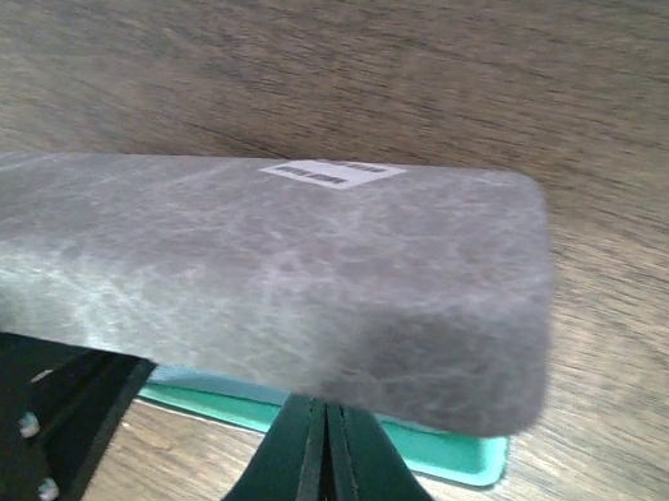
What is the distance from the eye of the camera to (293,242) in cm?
6.8

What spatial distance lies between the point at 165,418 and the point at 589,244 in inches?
6.15

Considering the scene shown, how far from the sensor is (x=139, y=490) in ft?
0.67

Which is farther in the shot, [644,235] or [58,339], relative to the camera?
[644,235]

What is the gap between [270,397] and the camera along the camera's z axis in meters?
0.16

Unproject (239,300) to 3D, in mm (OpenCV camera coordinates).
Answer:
(-12, 6, 61)

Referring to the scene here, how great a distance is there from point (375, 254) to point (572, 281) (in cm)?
8.4

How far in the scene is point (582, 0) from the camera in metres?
0.11

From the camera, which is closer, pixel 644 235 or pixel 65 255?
pixel 65 255

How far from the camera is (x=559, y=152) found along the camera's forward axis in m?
0.12

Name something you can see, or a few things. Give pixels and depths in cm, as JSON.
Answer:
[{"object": "small pale label", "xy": [333, 172], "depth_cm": 10.5}]

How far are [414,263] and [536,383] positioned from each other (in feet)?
0.06

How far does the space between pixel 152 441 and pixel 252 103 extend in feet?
0.45

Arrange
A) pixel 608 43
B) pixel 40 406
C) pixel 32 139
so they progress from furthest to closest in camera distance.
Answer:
1. pixel 32 139
2. pixel 40 406
3. pixel 608 43

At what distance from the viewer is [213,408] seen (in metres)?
0.16

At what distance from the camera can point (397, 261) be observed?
6.1cm

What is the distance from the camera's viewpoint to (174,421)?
18.7 cm

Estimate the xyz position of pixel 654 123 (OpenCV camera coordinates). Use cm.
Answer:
(7.2, -2.9, 11.3)
